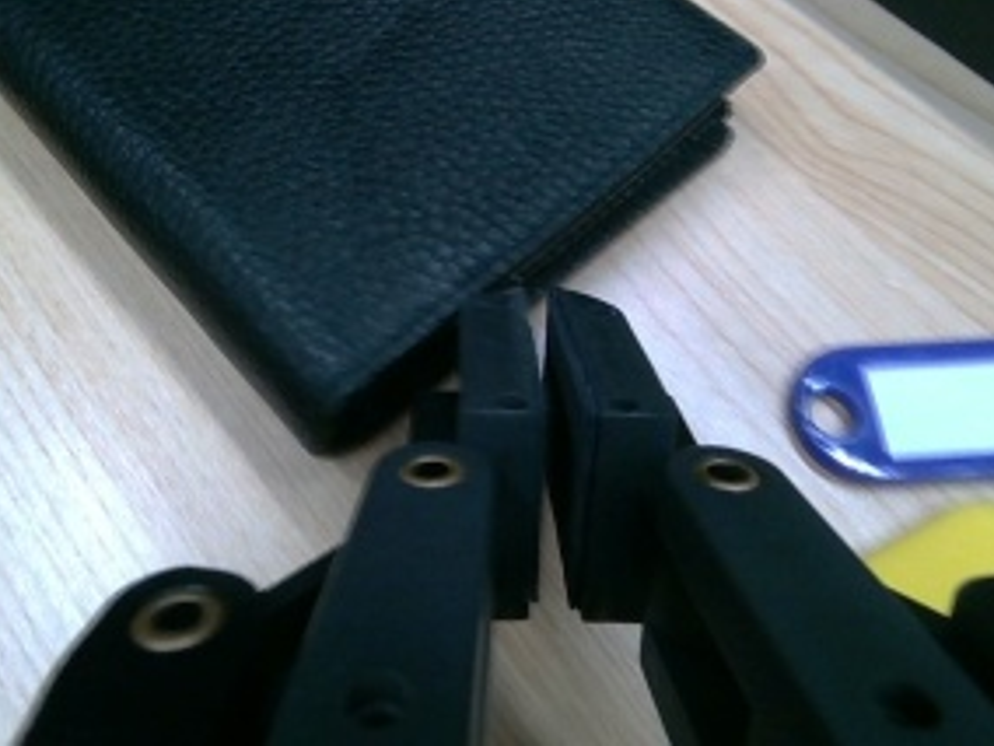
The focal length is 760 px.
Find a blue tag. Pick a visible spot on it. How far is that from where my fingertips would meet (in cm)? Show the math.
Where the fingertips would meet: pixel (530, 384), depth ~ 11.2 cm
Blue tag: pixel (911, 411), depth ~ 11.0 cm
Forward = object depth - fingertip depth = 11.0 - 11.2 = -0.2 cm
Right of the fingertips ~ 5.5 cm
Down from the fingertips ~ 0.4 cm
Distance = sqrt(forward**2 + right**2 + down**2) = sqrt((-0.2)**2 + 5.5**2 + 0.4**2) = 5.5 cm
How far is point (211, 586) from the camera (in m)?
0.060
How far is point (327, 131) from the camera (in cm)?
11.8
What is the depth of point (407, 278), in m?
0.106
